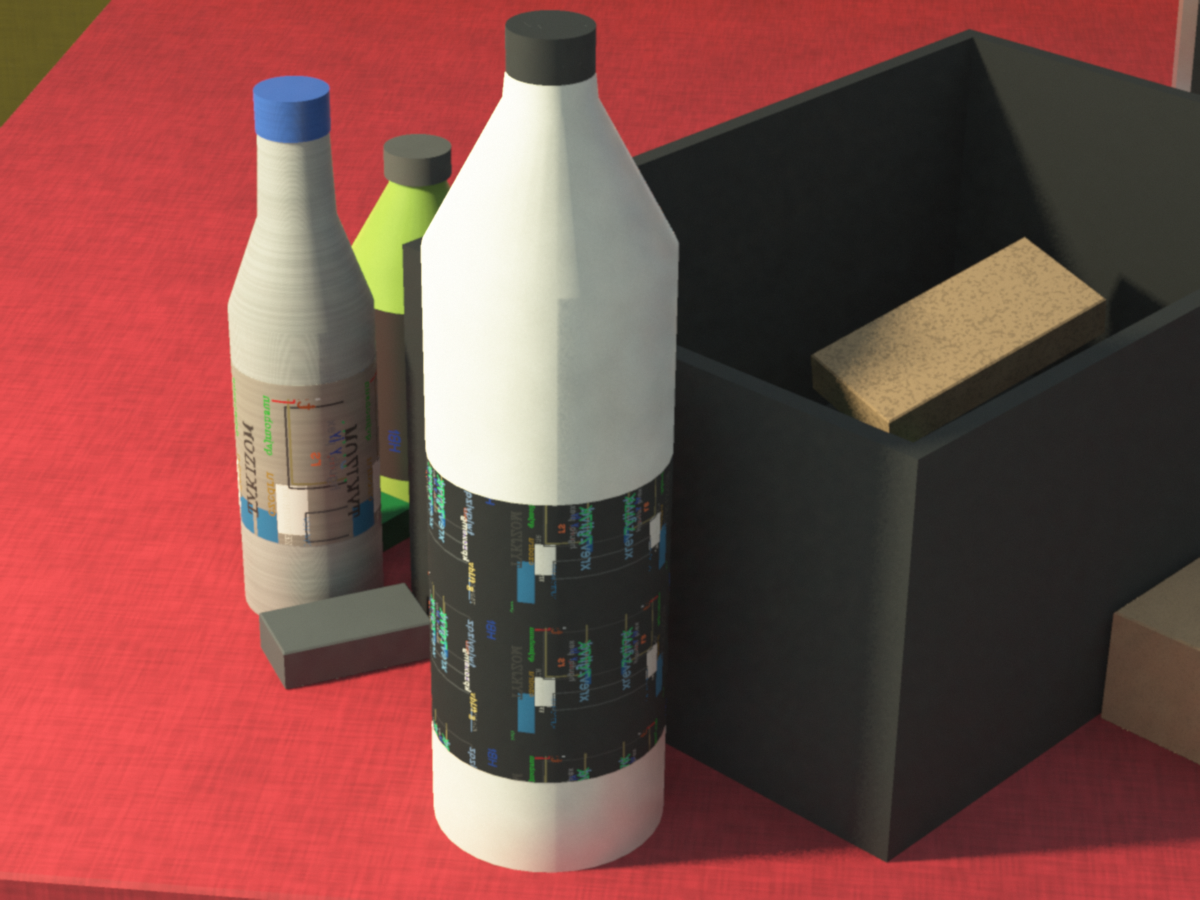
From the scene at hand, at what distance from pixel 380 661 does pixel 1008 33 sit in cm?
90.2

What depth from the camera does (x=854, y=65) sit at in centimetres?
174.7

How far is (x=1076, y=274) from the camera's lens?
1.285 m

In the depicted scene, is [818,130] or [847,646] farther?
[818,130]

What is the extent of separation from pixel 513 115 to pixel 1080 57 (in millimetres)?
988

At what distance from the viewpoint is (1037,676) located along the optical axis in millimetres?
1008

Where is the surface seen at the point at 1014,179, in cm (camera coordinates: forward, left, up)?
(129.2, -20.5, 13.4)

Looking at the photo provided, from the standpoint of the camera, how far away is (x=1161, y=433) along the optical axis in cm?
101.6

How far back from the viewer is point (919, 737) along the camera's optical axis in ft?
3.135

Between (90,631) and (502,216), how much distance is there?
34.6 centimetres

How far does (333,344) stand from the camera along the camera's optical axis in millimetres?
1053

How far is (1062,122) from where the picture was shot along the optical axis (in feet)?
4.135

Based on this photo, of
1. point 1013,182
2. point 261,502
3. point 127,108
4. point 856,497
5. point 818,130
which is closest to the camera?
point 856,497

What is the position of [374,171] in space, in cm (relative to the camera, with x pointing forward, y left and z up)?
(157.0, 13.6, 16.8)

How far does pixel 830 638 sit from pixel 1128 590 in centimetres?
15.6

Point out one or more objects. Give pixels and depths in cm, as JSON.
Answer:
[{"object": "box", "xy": [959, 343], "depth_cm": 118.5}]

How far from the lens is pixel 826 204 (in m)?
1.237

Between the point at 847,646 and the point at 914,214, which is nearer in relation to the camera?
the point at 847,646
